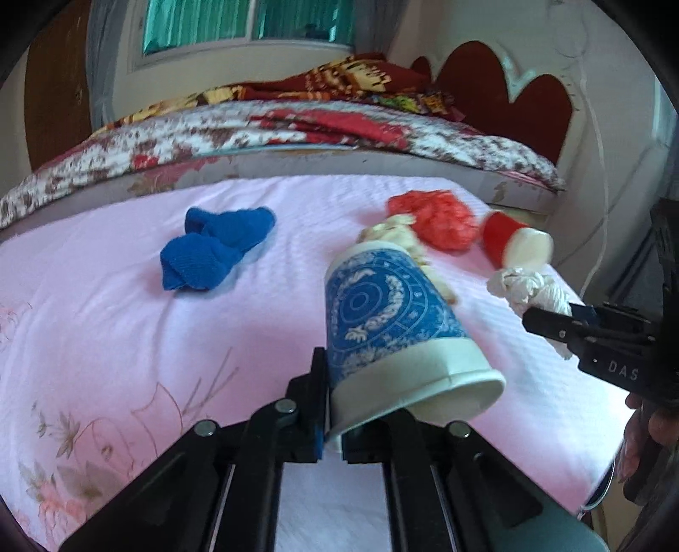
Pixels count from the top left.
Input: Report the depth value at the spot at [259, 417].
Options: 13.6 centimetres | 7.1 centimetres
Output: 7.1 centimetres
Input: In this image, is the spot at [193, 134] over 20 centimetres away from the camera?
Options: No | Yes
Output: Yes
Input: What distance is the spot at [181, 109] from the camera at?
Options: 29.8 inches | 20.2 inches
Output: 29.8 inches
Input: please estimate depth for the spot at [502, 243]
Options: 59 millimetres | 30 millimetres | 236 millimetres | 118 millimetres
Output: 236 millimetres
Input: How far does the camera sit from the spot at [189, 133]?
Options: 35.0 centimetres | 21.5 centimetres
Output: 35.0 centimetres
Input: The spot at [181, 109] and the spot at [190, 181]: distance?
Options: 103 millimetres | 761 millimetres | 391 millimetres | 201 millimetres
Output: 761 millimetres
